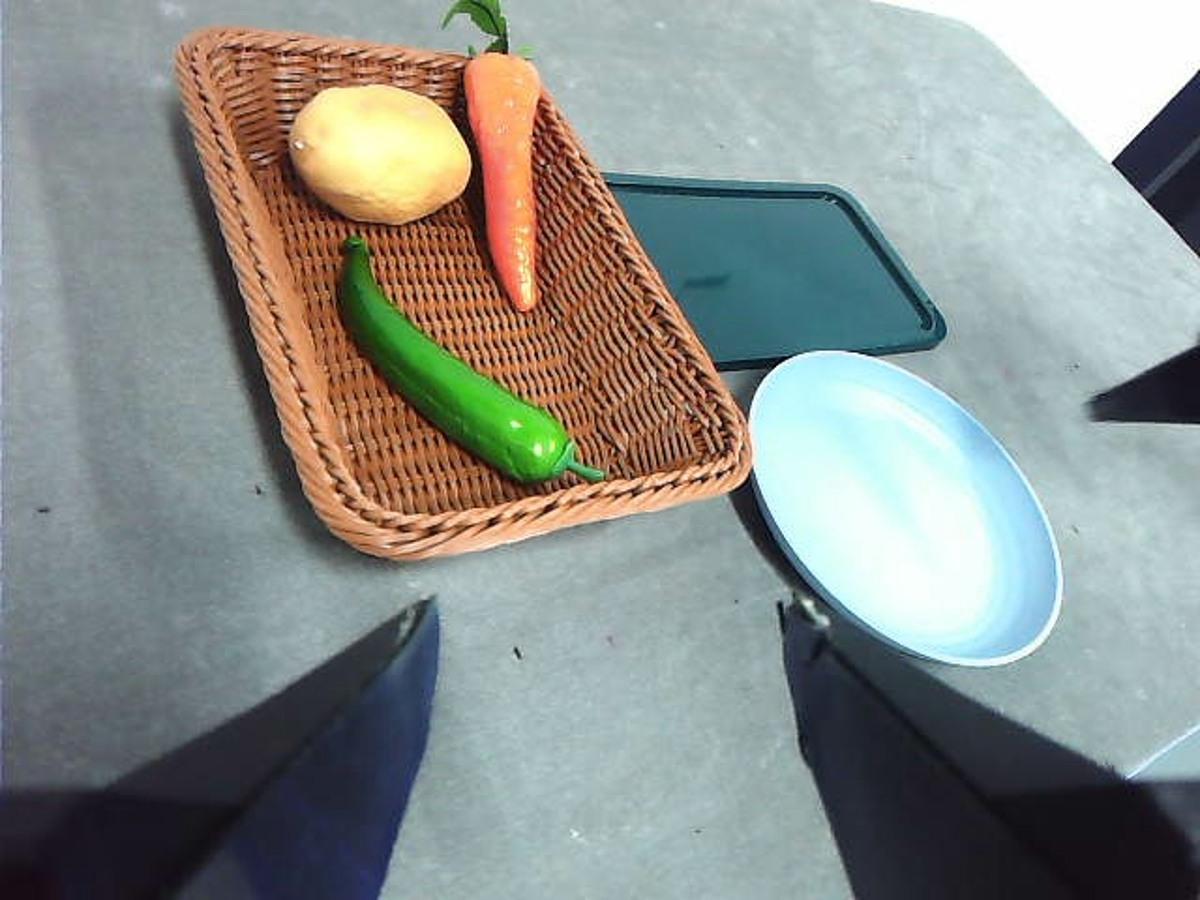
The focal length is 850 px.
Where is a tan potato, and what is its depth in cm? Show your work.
Pixel: (381, 152)
Edge pixels: (291, 154), (469, 154)
Size in pixels = 469 - 291 = 178 px
Real size: about 8.3 cm
Depth = focal length * real size / size in pixels = 850 * 8.3 / 178 = 39.6 cm
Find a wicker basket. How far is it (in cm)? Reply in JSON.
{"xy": [280, 375], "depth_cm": 31.2}
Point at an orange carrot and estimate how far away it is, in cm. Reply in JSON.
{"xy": [503, 162], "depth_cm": 43.4}
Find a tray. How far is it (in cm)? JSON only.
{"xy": [771, 269], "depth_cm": 57.5}
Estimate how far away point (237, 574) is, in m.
0.318
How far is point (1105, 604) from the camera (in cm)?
51.3
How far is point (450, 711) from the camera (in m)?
0.321
